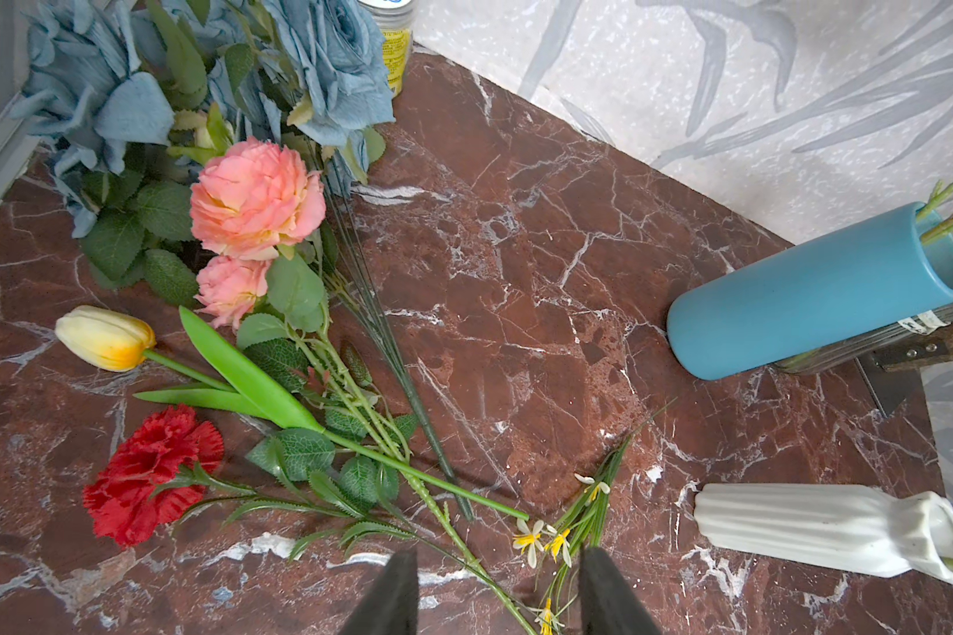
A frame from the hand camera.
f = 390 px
Prompt: If the white vase and the pink flower seen at (259, 207) were packed in a box in reverse order from how the photo shows them, which side would the white vase be on, left or right?
Response: left

Prompt: Which side of the frame, right or left, would you cut away to lose the pink flower seen at (259, 207) while keeping the white vase?
Response: left

Prompt: Gripper's trailing side when heading for the red carnation, camera view: left or right?
Response: right

Prompt: If this image were spun half a turn, would the gripper appear right of the red carnation?
Response: no

